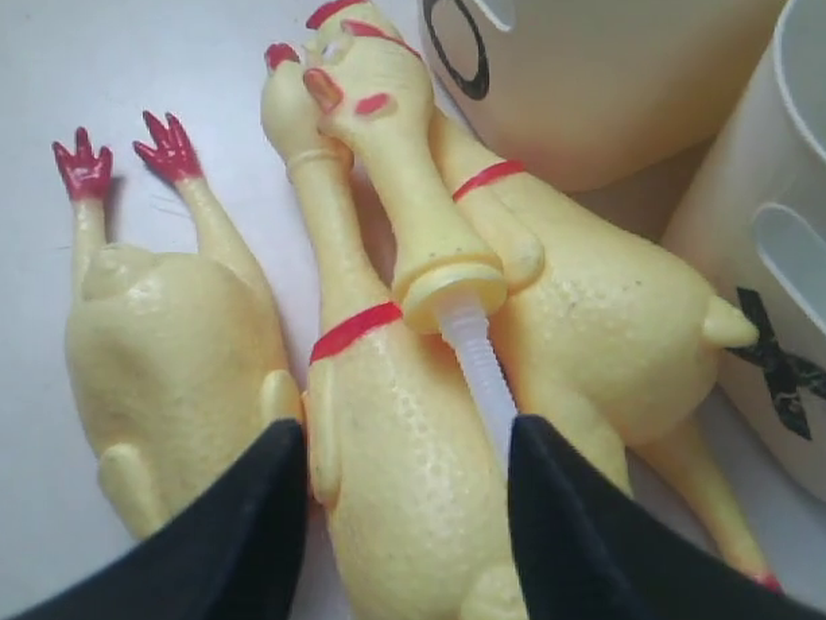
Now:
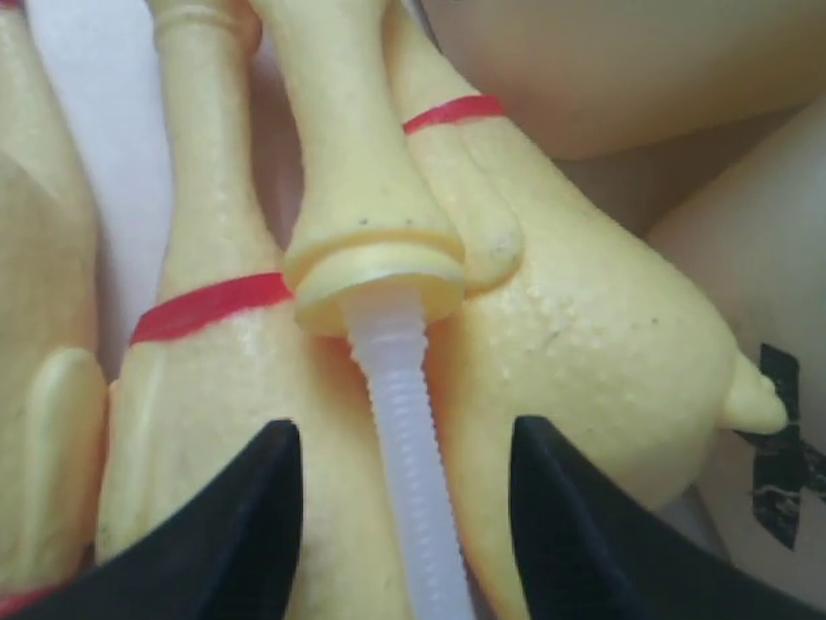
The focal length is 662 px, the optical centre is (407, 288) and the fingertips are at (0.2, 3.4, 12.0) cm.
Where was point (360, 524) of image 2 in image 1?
[468, 441]
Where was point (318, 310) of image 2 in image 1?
[416, 312]
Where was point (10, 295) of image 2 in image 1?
[241, 340]
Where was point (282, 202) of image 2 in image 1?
[388, 264]
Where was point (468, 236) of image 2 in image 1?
[504, 254]
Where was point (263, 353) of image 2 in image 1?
[391, 351]
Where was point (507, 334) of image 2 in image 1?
[544, 311]
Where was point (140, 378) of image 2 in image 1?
[320, 380]
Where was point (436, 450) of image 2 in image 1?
[502, 381]
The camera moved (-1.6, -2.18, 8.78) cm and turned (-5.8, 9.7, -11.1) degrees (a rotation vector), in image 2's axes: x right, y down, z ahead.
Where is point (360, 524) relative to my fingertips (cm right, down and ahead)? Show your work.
In image 1: (468, 441)
Lens distortion: small
With the camera's turn undone = (468, 441) rotated by (5.8, -9.7, 11.1) degrees = (332, 370)
Parallax in y = 370 - 524 = -154 px
Pixels from centre = 370 - 288 = 82 px
Depth = (focal length * move down - pixels from centre * move ahead) / parallax = (662 * (-2.18) - 82 * 8.78) / (-154) = (-1443.16 - 719.96) / (-154) = -2163.12 / (-154) = 14.0 cm
Right of the camera = (x - centre x) * depth / focal length = (360 - 407) * 14.0 / 662 = -1.0 cm
Down from the camera = (y - centre y) * depth / focal length = (524 - 288) * 14.0 / 662 = 5.0 cm
Offset = (right, down, depth) - fingertips = (-1.0, 5.0, 14.0) - (0.2, 3.4, 12.0) = (-1.2, 1.6, 2.0) cm
Would the fingertips close on that exact spot? no
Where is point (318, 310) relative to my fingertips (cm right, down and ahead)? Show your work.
In image 1: (416, 312)
Lens distortion: small
With the camera's turn undone = (416, 312) rotated by (5.8, -9.7, 11.1) degrees = (305, 235)
Parallax in y = 235 - 310 = -75 px
Pixels from centre = 235 - 288 = -53 px
Depth = (focal length * move down - pixels from centre * move ahead) / parallax = (662 * (-2.18) - (-53) * 8.78) / (-75) = (-1443.16 - (-465.34)) / (-75) = -977.82 / (-75) = 13.0 cm
Right of the camera = (x - centre x) * depth / focal length = (318 - 407) * 13.0 / 662 = -1.7 cm
Down from the camera = (y - centre y) * depth / focal length = (310 - 288) * 13.0 / 662 = 0.4 cm
Offset = (right, down, depth) - fingertips = (-1.7, 0.4, 13.0) - (0.2, 3.4, 12.0) = (-1.9, -3.0, 1.0) cm
Would the fingertips close on that exact spot? no
